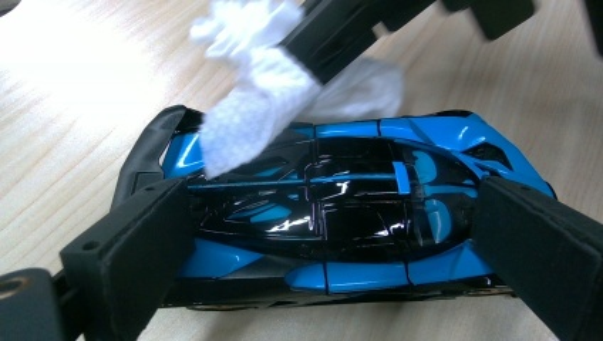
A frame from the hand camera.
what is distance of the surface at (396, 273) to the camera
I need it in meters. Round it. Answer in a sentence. Looking through the camera, the surface at (396, 273) is about 0.09 meters away.
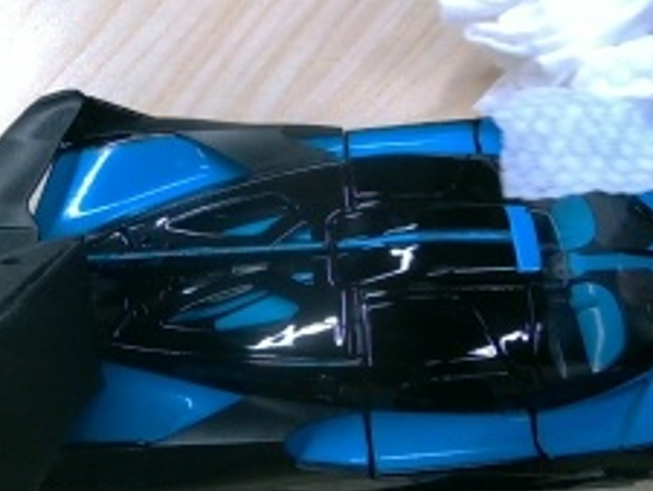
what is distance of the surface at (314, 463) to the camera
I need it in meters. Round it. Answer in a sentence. Looking through the camera, the surface at (314, 463) is about 0.09 meters away.
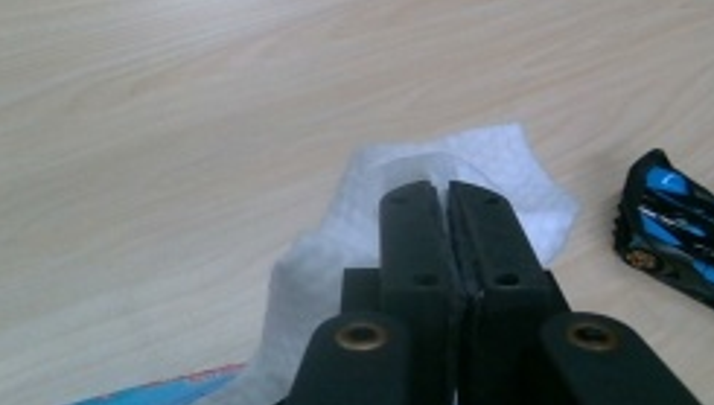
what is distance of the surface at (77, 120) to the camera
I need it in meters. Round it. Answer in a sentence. Looking through the camera, the surface at (77, 120) is about 0.35 meters away.
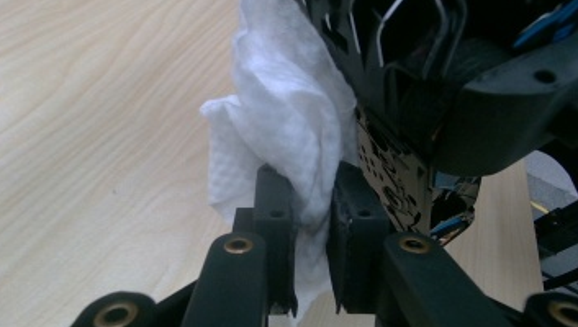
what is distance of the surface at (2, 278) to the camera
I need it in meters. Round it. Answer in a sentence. Looking through the camera, the surface at (2, 278) is about 0.15 meters away.
